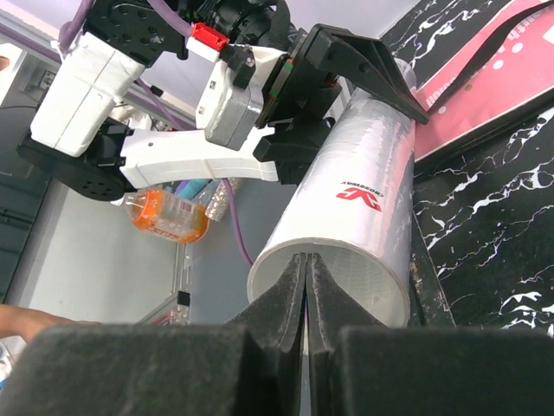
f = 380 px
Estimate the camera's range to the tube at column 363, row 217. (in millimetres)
149

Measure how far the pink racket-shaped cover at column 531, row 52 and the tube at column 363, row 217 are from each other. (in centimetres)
37.4

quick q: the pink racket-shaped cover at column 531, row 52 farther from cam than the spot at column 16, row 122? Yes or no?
no

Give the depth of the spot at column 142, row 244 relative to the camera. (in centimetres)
265.8

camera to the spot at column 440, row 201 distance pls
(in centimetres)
42.2

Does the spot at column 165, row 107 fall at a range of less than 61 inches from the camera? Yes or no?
yes

